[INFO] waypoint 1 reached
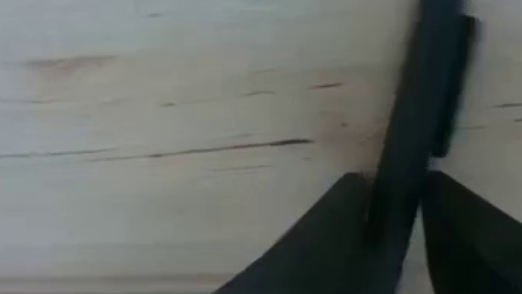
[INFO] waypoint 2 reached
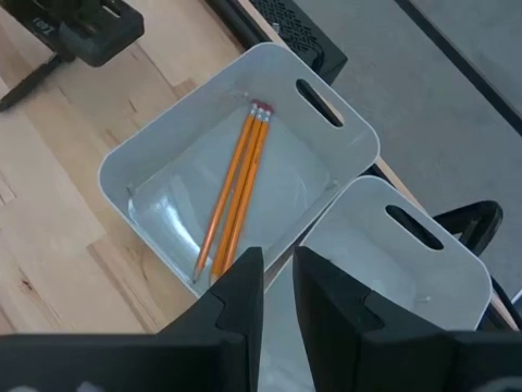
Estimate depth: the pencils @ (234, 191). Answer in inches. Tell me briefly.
Roughly 13.1 in from the viewpoint.
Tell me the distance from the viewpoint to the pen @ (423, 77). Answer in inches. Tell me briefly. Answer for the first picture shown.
About 3.5 in.
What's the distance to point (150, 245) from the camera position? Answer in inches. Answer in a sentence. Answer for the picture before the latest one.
That's 4.8 in.
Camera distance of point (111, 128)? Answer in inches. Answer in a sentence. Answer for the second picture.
It's about 13.0 in away.
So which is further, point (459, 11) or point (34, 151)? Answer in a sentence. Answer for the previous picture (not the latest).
That's point (34, 151).
